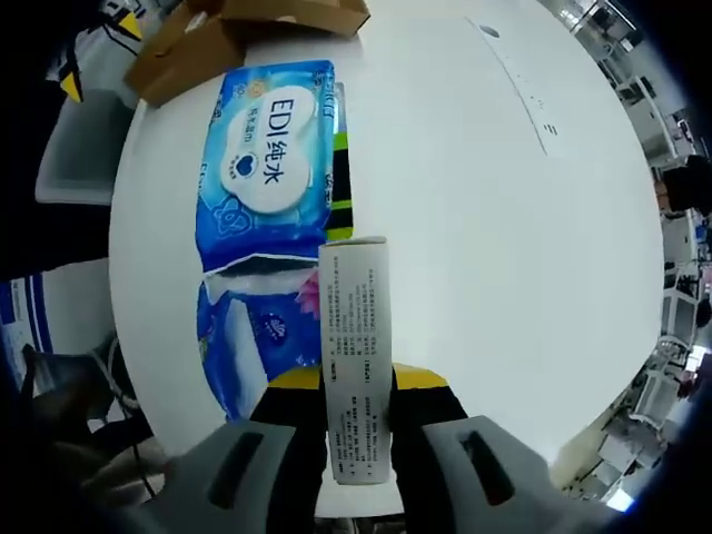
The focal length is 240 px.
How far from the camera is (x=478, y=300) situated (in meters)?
0.179

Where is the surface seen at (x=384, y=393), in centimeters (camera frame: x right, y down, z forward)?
(1.1, 5.2, 8.4)

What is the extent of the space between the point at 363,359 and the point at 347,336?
11 millimetres

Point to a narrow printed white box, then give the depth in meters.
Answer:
[356, 366], 0.086 meters

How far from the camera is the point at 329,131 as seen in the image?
5.77 inches

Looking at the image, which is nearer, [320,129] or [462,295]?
[320,129]

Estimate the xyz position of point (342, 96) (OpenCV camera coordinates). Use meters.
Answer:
(-0.014, -0.160, 0.183)

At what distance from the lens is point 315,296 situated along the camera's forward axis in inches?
5.53

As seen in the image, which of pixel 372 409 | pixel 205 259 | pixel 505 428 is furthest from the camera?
pixel 505 428

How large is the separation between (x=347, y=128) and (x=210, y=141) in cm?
12.2

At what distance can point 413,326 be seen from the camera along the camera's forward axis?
7.02 inches

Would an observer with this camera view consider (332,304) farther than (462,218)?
No

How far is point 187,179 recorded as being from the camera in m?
0.182

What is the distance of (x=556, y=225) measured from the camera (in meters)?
0.181

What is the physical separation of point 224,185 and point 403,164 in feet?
0.473

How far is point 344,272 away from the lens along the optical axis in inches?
3.63

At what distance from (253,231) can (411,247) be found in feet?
0.386

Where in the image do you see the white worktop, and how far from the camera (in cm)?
[501, 224], 18.1 cm

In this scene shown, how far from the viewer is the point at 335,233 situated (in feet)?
0.578
